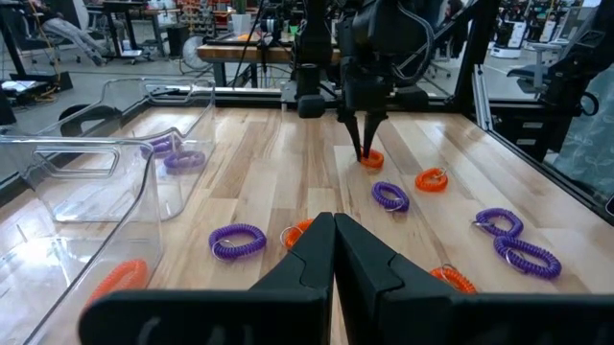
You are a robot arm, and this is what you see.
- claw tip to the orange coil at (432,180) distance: 35.7 centimeters.
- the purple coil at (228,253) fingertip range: 21.1 centimeters.
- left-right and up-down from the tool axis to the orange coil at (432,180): 15.8 centimeters right, then 9.7 centimeters down.
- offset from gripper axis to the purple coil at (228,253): 8.7 centimeters left, then 11.4 centimeters down.
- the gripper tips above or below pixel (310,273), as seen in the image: Above.
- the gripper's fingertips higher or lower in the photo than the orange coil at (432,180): Lower.
